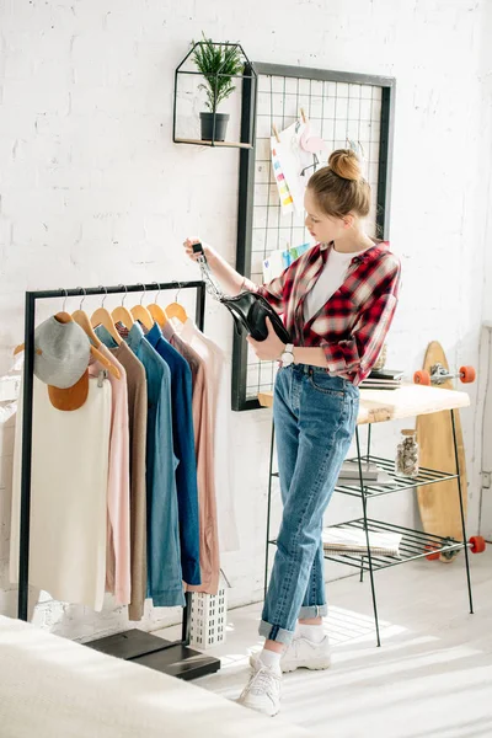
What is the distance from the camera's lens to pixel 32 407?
9.75 ft

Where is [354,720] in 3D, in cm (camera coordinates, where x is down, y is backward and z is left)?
(93, -301, -29)

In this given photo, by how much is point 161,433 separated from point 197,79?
115 cm

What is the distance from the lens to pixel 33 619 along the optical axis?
327cm

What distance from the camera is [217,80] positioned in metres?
3.38

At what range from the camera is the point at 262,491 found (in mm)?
3961

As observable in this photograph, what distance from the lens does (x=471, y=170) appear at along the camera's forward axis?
466 cm

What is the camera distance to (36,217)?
312 cm

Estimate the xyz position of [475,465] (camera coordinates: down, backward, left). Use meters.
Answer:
(0.42, -4.89, -0.99)

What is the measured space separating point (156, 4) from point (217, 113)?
364 mm

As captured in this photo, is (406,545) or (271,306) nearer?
(271,306)

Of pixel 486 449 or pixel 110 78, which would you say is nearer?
pixel 110 78

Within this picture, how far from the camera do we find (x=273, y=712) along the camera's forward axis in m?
3.00

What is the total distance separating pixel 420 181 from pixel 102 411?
204 cm

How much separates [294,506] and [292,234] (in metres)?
1.19

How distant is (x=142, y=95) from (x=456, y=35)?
5.52ft

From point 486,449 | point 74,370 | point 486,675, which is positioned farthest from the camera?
point 486,449

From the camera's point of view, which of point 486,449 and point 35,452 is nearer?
point 35,452

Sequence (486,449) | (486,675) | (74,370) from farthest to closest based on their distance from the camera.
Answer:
(486,449), (486,675), (74,370)

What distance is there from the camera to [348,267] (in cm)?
304

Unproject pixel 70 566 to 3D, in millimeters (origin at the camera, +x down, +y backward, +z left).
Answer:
(512, -2941, 454)

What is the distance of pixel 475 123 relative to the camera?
4637mm

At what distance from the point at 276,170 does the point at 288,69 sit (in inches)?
13.0
